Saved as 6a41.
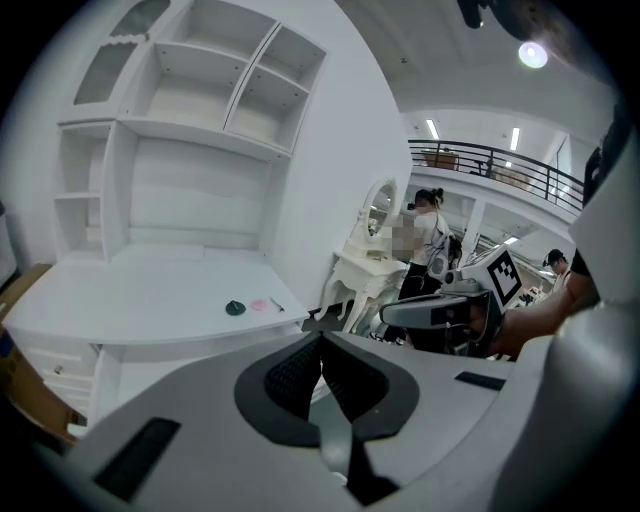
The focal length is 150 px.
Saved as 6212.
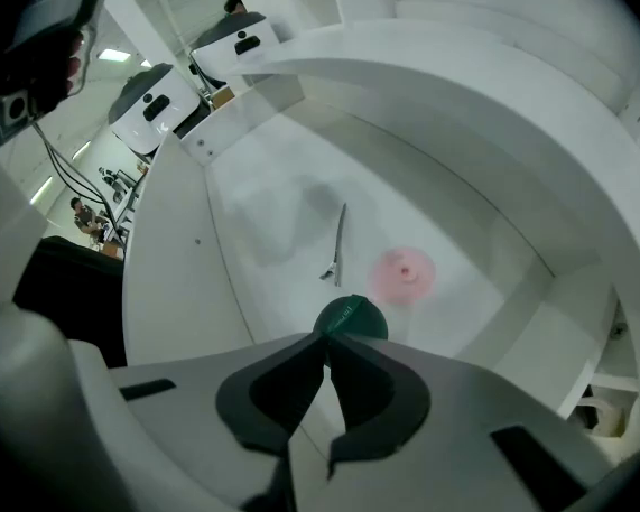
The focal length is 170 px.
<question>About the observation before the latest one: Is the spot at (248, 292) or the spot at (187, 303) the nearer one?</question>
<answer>That's the spot at (187, 303).</answer>
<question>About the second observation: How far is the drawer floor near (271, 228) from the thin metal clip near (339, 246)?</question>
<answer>It's about 8.7 centimetres.</answer>
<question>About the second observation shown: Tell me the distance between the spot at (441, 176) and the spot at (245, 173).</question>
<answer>About 28.8 centimetres.</answer>
